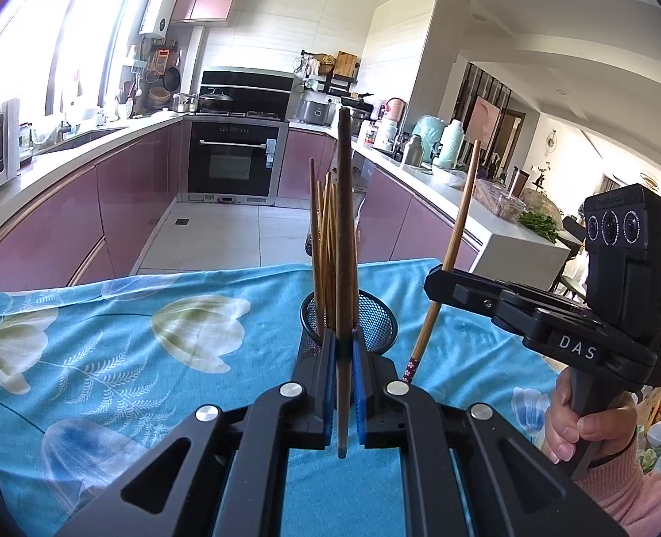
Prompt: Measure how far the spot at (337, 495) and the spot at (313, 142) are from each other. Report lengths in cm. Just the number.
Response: 238.7

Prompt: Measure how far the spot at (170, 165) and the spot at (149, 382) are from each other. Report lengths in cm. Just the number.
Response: 207.7

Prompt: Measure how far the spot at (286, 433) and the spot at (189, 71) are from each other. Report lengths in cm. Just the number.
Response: 295.3

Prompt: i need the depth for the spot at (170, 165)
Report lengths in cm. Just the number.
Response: 175.3

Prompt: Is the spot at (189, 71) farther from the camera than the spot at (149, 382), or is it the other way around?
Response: spot at (189, 71)

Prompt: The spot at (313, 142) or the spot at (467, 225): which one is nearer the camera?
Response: spot at (467, 225)

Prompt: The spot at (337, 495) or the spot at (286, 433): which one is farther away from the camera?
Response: spot at (337, 495)

